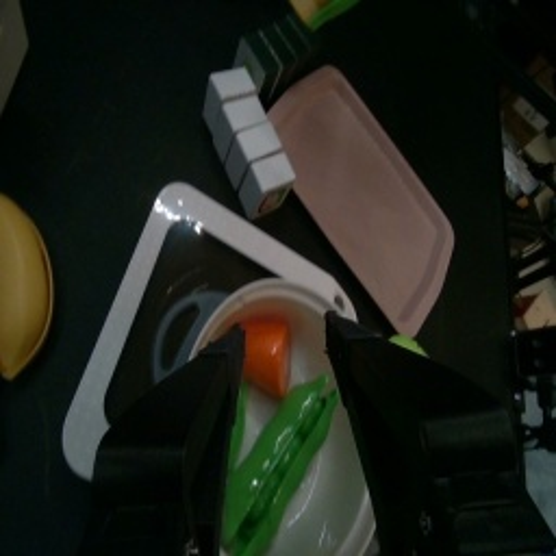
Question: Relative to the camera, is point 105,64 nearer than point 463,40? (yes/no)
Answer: Yes.

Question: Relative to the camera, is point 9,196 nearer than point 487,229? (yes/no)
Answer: Yes.

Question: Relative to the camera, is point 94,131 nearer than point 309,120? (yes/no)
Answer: Yes.

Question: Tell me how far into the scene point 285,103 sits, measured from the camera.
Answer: About 33.1 cm.

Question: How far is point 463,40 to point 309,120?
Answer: 34.9 cm

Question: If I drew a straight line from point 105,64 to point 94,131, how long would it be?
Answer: About 5.0 cm, straight-line.

